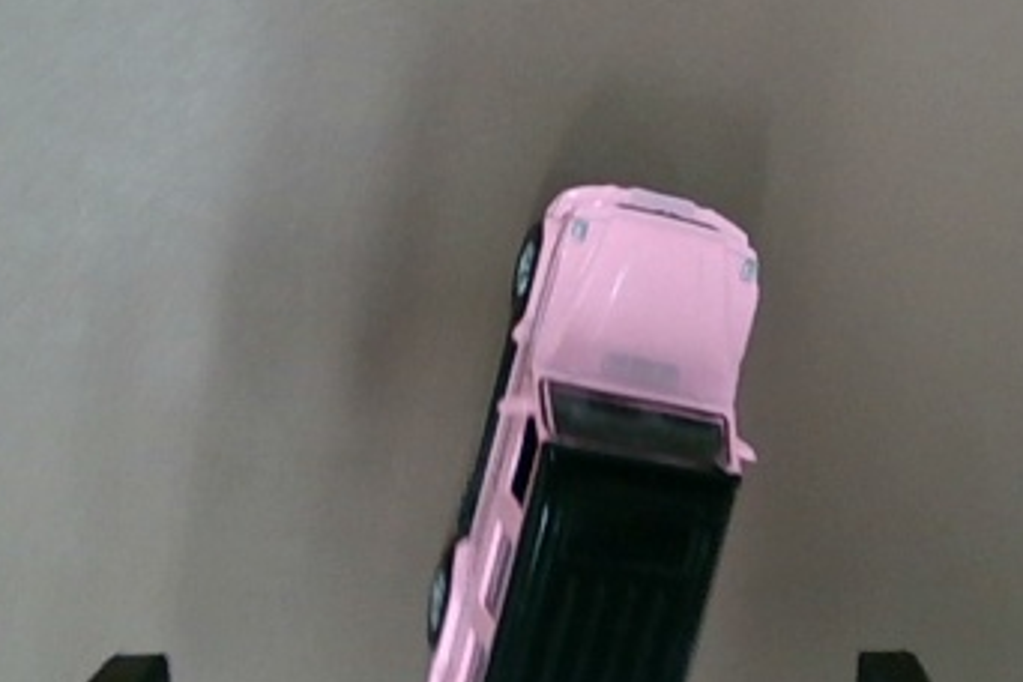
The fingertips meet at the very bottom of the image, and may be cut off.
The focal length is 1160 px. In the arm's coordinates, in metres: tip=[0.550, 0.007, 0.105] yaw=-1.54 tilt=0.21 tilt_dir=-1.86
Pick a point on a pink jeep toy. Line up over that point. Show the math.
Pink jeep toy: pixel (575, 566)
Going straight down, the gripper lands at: (450, 428)
Error right in the image: about 0.021 m
Error up in the image: about -0.014 m
Image right, in the arm's axes = (cos(yaw), sin(yaw)) = (cos(-1.54), sin(-1.54)) = (0.031, -1.000)
Image up, in the arm's axes = (-sin(yaw), cos(yaw)) = (1.000, 0.031)
Move = error right * image right + error up * image up = 0.021 * (0.031, -1.000) + (-0.014) * (1.000, 0.031) = (-0.013, -0.021) m
Target = tip + move = (0.550, 0.007) + (-0.013, -0.021) = (0.537, -0.014) m
Distance to move = sqrt((-0.013)^2 + (-0.021)^2) = 0.025 m
Lined up to begin with (within 0.02 m)? 0.025 >= 0.02, so no
